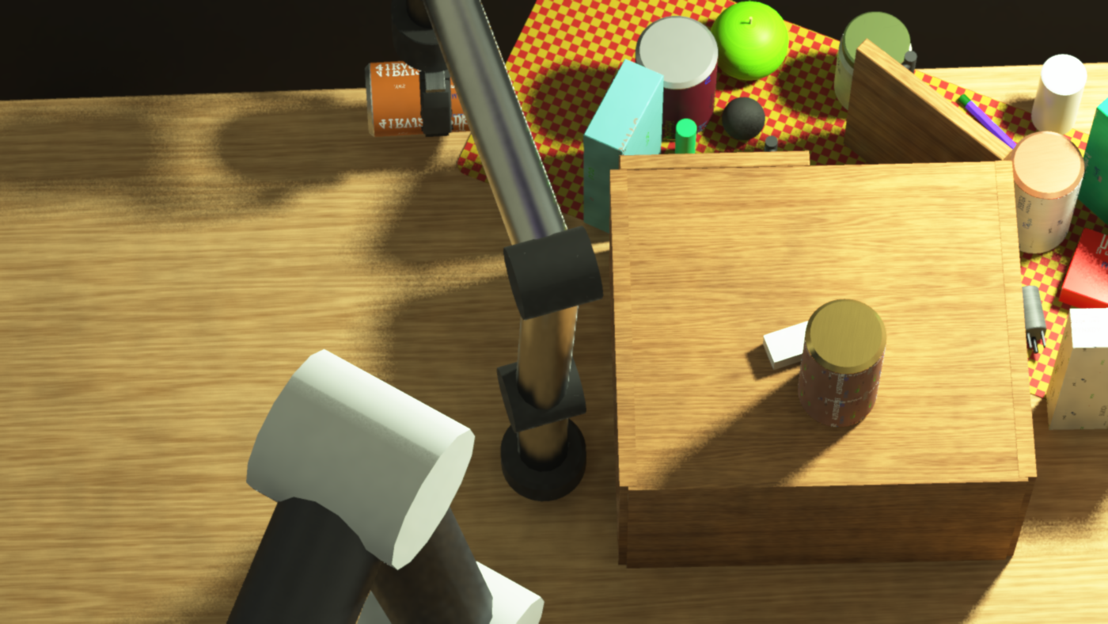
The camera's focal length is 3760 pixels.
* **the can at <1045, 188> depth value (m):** 3.29
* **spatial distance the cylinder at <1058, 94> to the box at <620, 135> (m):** 0.41
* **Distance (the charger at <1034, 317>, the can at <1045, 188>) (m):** 0.12
